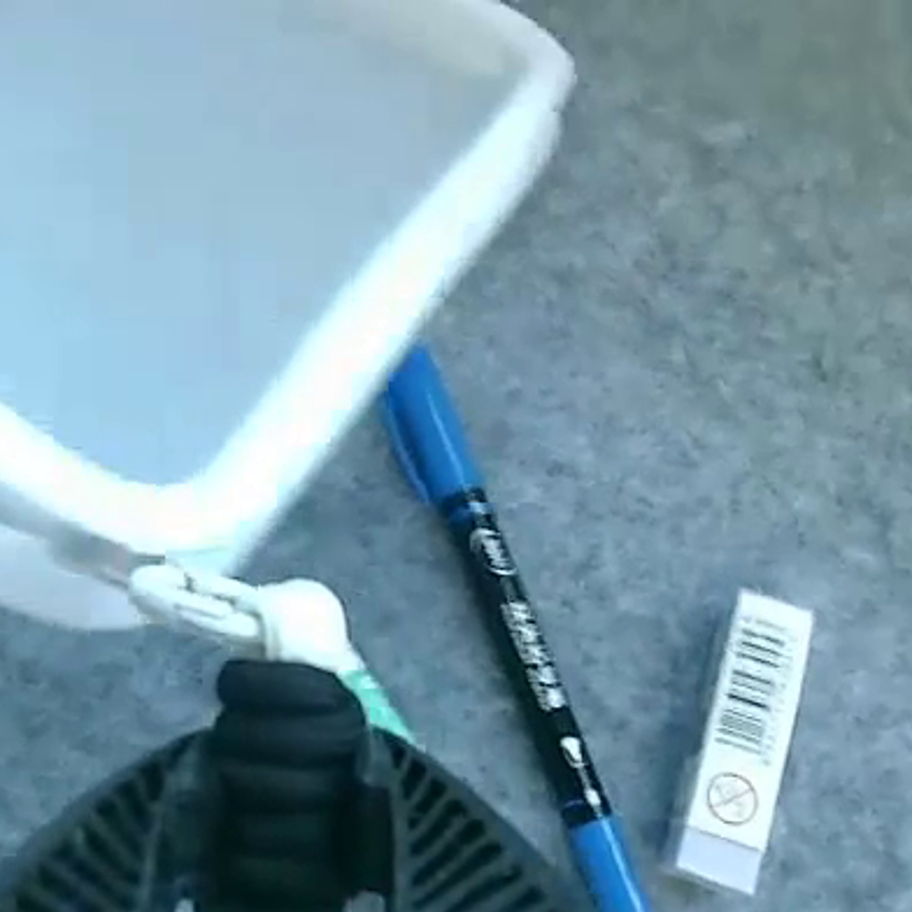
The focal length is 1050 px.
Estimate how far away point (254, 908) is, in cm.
12.2
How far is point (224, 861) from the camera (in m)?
0.121
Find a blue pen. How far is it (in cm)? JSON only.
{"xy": [515, 629], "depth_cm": 22.1}
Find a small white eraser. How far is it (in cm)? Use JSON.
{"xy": [741, 741], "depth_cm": 21.3}
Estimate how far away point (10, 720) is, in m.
0.225
